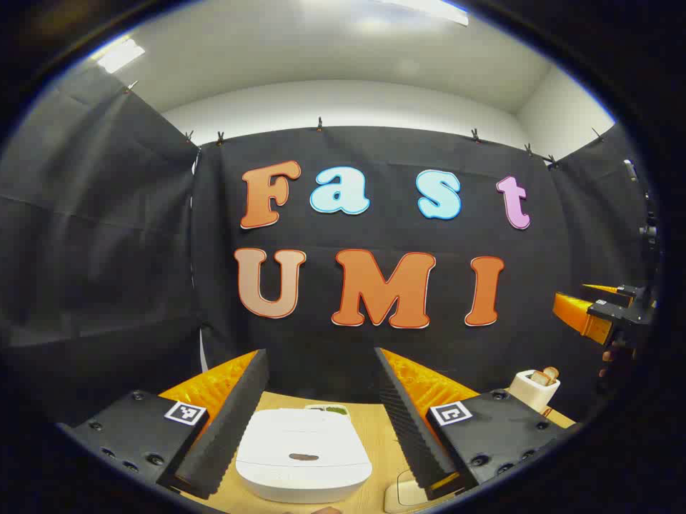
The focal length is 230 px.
Question: Find the depth of the point at [285, 253]. (in cm) Digits only.
Answer: 90.9

Question: The point at [177, 346] is how far from the point at [359, 263] (cm)? Digits only.
Answer: 90.5

Question: Which is further into the scene, the point at [182, 221] or the point at [171, 296]?
Answer: point at [182, 221]

Question: Report the depth value at the point at [177, 346]. (in cm) Digits only.
Answer: 74.8

Question: Find the distance between the point at [359, 263] and the camera. (in cm) Digits only.
Answer: 83.5

